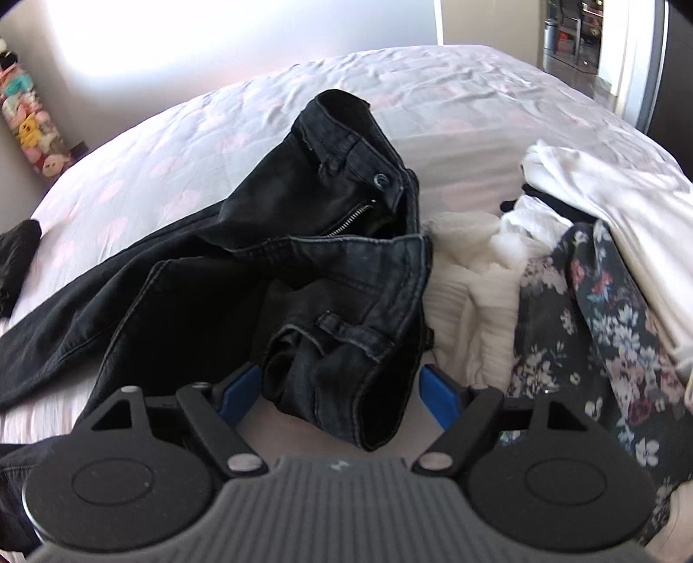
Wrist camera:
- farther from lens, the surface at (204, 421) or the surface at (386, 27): the surface at (386, 27)
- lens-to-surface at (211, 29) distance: 121.1 centimeters
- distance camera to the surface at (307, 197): 31.4 centimeters
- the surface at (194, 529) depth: 3.8 centimeters
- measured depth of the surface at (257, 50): 137.5 centimeters
